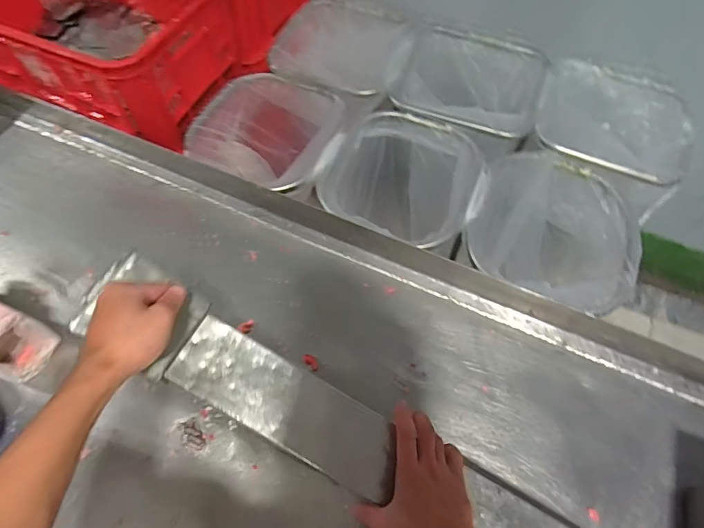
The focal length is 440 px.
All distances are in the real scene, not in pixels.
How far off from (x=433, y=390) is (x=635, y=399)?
0.33 metres

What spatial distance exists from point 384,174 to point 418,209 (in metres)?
0.13

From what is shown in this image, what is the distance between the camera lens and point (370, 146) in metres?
1.06

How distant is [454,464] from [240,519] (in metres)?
0.33

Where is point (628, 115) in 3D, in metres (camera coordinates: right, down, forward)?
(0.640, -0.345, 1.024)

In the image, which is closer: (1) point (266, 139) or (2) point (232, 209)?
(2) point (232, 209)

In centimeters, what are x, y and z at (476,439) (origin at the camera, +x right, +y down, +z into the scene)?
(19.4, 27.4, 68.9)

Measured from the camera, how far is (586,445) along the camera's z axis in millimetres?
675

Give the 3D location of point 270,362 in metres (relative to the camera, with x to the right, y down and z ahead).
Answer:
(-0.102, 0.124, 0.555)

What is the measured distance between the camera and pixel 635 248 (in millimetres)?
822

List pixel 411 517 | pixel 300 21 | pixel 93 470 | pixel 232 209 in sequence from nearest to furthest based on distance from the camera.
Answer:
pixel 411 517 → pixel 93 470 → pixel 232 209 → pixel 300 21

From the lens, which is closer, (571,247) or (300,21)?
(571,247)

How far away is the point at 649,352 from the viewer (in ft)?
2.43

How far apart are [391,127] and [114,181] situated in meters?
0.61

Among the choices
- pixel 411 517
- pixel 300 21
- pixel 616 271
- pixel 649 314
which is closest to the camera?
pixel 411 517

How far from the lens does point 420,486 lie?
477 millimetres

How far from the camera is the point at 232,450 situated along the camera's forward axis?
0.67 metres

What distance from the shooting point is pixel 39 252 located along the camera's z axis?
0.87 meters

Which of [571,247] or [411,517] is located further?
[571,247]

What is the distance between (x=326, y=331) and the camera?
754mm

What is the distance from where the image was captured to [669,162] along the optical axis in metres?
0.91

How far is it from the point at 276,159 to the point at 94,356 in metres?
0.87

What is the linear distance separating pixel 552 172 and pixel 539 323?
1.111 feet
